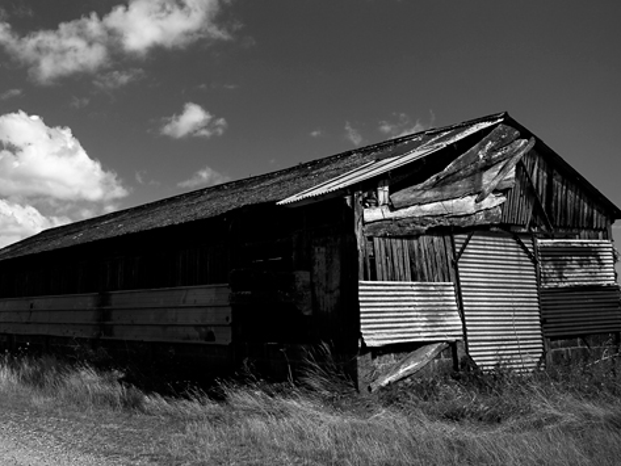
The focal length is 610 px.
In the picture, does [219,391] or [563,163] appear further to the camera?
[563,163]

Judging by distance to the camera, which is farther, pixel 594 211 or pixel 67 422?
pixel 594 211

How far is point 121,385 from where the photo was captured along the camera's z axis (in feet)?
36.5

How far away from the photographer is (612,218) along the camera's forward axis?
47.9 ft

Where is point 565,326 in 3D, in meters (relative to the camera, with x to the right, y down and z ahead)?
(4.90, 1.78, 12.89)

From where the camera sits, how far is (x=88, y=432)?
7.88m

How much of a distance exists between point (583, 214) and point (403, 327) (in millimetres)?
6048

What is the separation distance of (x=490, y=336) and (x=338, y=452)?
5684mm

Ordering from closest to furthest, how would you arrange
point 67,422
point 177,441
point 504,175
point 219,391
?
point 177,441 < point 67,422 < point 219,391 < point 504,175

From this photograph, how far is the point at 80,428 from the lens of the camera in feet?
26.6

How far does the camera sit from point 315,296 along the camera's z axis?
10141mm

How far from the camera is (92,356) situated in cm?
1411

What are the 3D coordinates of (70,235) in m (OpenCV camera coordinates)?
(-7.87, 0.11, 19.29)

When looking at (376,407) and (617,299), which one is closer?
(376,407)

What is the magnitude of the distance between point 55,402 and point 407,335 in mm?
5903

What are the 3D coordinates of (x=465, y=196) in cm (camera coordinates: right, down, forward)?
(278, -69, 1162)

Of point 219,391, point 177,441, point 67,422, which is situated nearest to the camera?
point 177,441

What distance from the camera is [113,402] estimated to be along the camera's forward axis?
9979 millimetres

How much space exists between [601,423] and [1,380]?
1096cm

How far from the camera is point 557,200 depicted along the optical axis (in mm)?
13408

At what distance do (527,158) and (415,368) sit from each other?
17.6 feet

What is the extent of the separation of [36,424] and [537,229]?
9853 millimetres

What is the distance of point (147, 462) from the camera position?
20.9 ft
